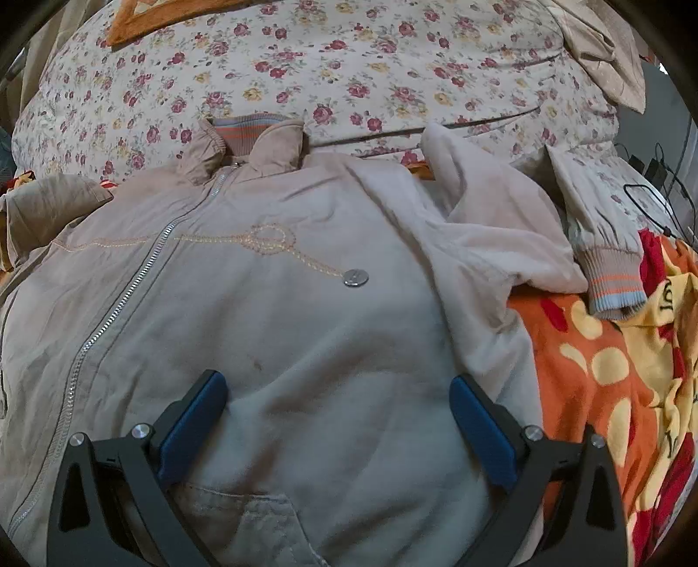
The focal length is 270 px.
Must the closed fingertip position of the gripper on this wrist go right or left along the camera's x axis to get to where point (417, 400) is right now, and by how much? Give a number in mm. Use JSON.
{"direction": "right", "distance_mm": 30}

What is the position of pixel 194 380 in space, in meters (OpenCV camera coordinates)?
(-0.058, 0.034, 0.094)

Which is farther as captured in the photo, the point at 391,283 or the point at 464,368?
the point at 391,283

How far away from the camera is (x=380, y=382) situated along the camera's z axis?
0.10 m

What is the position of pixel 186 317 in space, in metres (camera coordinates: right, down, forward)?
(-0.075, 0.010, 0.117)

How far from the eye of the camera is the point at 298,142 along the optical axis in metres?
0.25

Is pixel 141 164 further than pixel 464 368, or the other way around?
pixel 141 164

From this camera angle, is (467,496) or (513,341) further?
(513,341)

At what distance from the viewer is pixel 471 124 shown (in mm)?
274

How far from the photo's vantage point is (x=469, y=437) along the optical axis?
0.08 meters

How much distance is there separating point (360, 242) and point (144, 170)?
36.2cm

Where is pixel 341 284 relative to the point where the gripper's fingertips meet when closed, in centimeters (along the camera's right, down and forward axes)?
(0.1, -4.4, 1.1)

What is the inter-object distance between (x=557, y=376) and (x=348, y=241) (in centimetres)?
14.9

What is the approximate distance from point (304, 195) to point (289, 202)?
1.7 centimetres

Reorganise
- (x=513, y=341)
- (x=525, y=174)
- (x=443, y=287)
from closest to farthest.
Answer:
(x=513, y=341)
(x=443, y=287)
(x=525, y=174)

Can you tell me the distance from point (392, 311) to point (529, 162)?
215 millimetres

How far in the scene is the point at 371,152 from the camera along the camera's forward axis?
29.9 cm

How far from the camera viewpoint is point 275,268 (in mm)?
146

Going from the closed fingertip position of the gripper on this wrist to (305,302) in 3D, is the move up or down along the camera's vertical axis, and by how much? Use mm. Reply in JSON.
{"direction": "up", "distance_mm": 34}

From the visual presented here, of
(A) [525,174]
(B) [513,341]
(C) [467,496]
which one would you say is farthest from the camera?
(A) [525,174]

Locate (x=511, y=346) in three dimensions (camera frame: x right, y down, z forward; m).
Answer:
(0.074, 0.021, 0.096)

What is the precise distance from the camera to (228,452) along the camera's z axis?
0.08 metres

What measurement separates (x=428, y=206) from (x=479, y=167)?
0.174 ft

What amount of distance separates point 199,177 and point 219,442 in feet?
0.89

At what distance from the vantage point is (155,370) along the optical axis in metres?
0.09

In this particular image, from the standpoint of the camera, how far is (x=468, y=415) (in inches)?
3.27

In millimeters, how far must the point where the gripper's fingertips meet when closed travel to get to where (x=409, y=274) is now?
64
